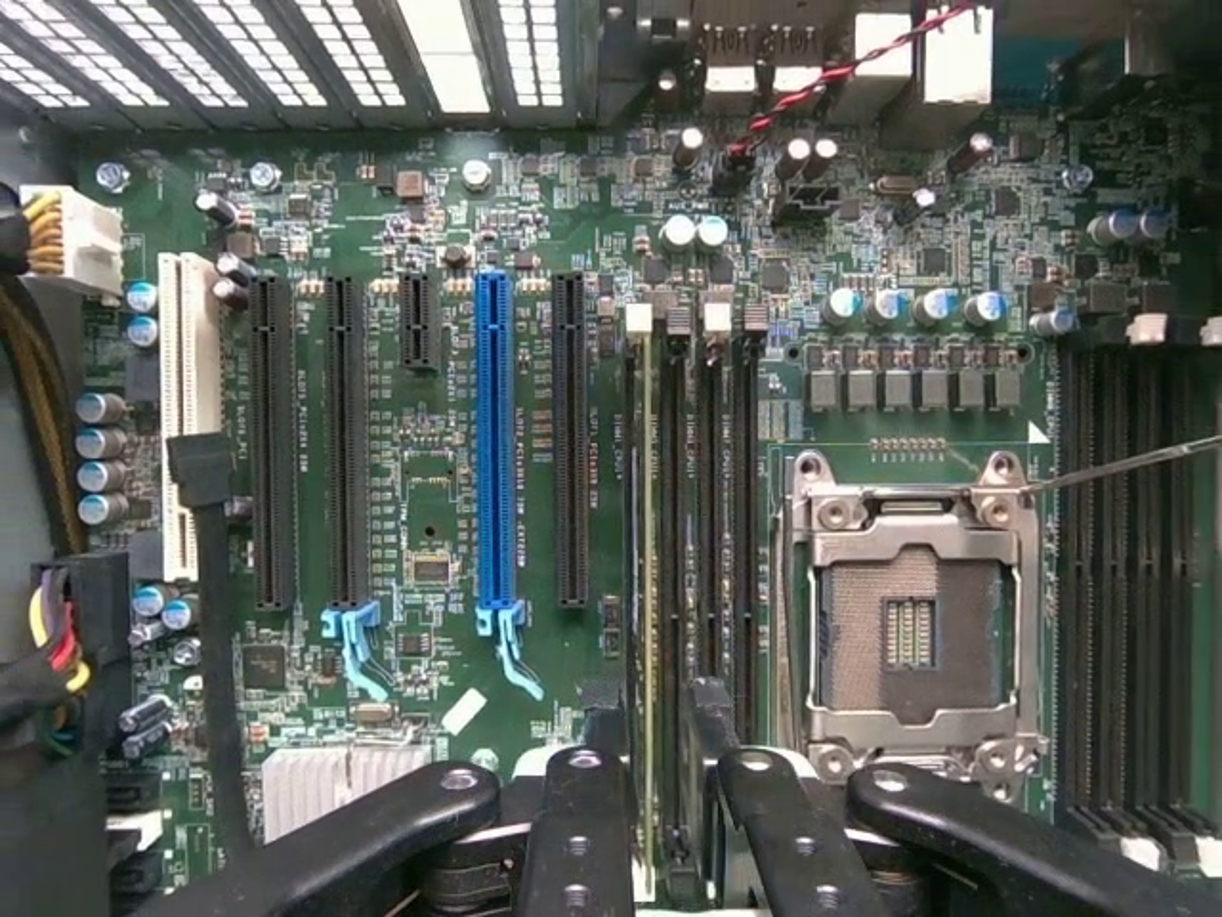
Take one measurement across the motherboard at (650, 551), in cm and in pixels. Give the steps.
Real span ≈ 20.5 cm
Edges: (637, 123), (660, 860)
Span in pixels = √((660 − 637)² + (860 − 123)²) = 737 px
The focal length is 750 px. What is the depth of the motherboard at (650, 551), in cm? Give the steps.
Depth = focal length × real span ÷ span in pixels = 750 × 20.5 ÷ 737 = 20.9 cm
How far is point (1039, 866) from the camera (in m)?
0.081
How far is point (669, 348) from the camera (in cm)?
20.2
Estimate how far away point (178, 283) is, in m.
0.195
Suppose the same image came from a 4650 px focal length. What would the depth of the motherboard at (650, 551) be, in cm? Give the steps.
Depth = focal length × real span ÷ span in pixels = 4650 × 20.5 ÷ 737 = 129.3 cm
